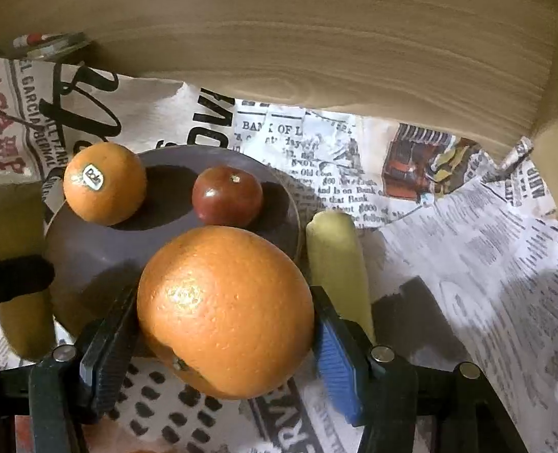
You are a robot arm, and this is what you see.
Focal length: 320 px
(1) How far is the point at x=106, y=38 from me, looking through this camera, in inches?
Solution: The point at x=106, y=38 sits about 10.7 in away.
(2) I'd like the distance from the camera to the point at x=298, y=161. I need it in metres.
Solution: The depth is 0.305 m.
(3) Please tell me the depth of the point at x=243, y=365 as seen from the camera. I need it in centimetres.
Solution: Approximately 8.2 cm.
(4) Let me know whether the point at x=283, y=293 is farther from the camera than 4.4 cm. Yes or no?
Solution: Yes
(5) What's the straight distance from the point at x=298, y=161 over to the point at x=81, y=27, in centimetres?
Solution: roughly 29.8 cm
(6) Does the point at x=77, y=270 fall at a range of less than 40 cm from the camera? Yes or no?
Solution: Yes
